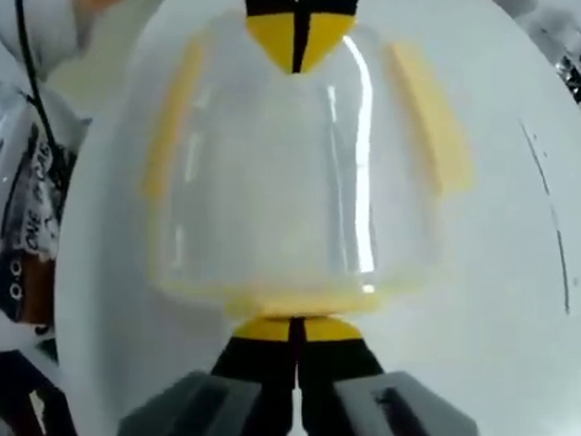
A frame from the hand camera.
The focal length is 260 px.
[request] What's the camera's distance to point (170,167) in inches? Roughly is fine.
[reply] 7
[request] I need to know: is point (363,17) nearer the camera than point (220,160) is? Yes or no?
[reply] no
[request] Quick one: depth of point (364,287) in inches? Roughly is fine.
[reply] 7
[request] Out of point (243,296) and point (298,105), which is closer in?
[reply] point (243,296)
